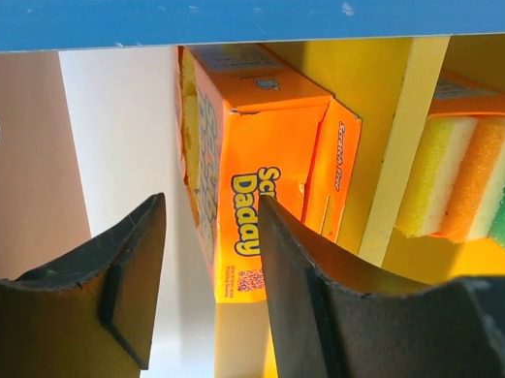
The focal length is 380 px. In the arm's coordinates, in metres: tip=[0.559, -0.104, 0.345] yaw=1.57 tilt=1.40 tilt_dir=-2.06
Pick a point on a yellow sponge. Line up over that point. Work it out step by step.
Yellow sponge: pixel (446, 136)
Where the gripper would land: (327, 193)
Offset right in the picture ≈ -0.018 m, ignoring height (the point only appears right of the landing spot because of the viewpoint)
Offset up in the picture ≈ 0.016 m
Picture right, in the arm's axes = (cos(yaw), sin(yaw)) = (cos(1.57), sin(1.57)) = (0.001, 1.000)
Picture up, in the arm's axes = (-sin(yaw), cos(yaw)) = (-1.000, 0.001)
Move = offset right × picture right + offset up × picture up = -0.018 × (0.001, 1.000) + 0.016 × (-1.000, 0.001) = (-0.016, -0.018) m
New position = tip + move = (0.559, -0.104) + (-0.016, -0.018) = (0.543, -0.122) m
Length of the move = √((-0.016)² + (-0.018)²) = 0.024 m
Lined up to begin with (within 0.02 m)? 0.024 ≥ 0.02, so no
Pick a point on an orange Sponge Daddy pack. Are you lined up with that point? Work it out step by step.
Orange Sponge Daddy pack: pixel (276, 138)
Where the gripper would land: (327, 193)
Offset right in the picture ≈ -0.007 m
Offset up in the picture ≈ 0.024 m
Picture right, in the arm's axes = (cos(yaw), sin(yaw)) = (cos(1.57), sin(1.57)) = (0.001, 1.000)
Picture up, in the arm's axes = (-sin(yaw), cos(yaw)) = (-1.000, 0.001)
Move = offset right × picture right + offset up × picture up = -0.007 × (0.001, 1.000) + 0.024 × (-1.000, 0.001) = (-0.024, -0.007) m
New position = tip + move = (0.559, -0.104) + (-0.024, -0.007) = (0.535, -0.111) m
Length of the move = √((-0.024)² + (-0.007)²) = 0.025 m
Lined up (within 0.02 m)? 0.025 ≥ 0.02, so no
